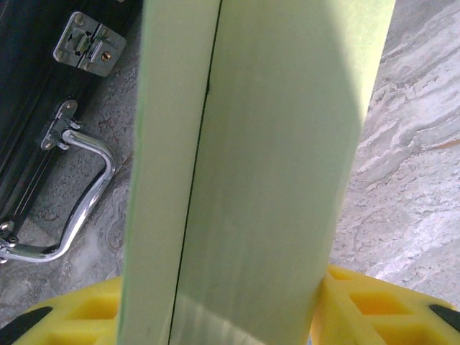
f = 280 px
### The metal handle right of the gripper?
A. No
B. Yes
A. No

